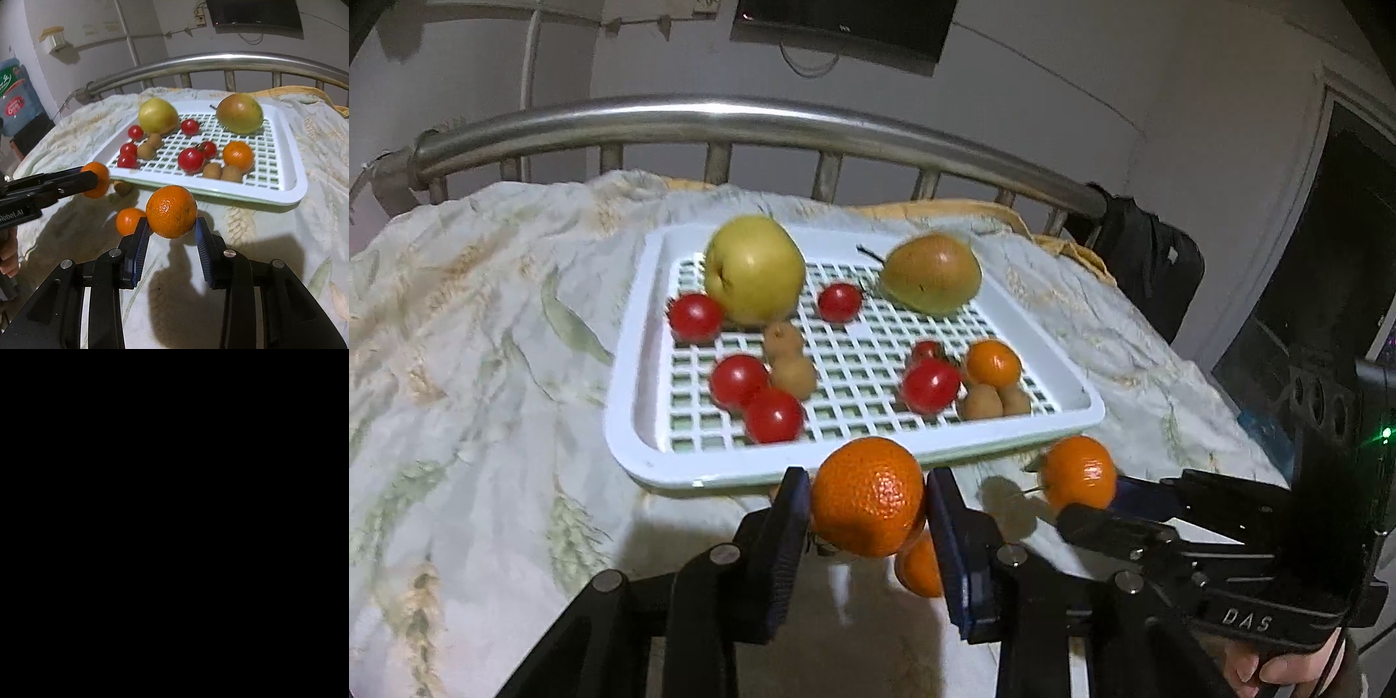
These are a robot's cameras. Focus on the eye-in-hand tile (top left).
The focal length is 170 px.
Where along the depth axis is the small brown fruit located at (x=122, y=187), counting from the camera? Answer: 8.5 inches
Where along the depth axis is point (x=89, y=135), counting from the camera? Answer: 16.0 inches
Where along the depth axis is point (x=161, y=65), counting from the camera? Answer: 17.3 inches
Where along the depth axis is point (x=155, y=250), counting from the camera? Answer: 6.2 inches
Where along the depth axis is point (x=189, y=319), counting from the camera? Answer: 3.9 inches
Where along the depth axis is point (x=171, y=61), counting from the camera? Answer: 16.7 inches
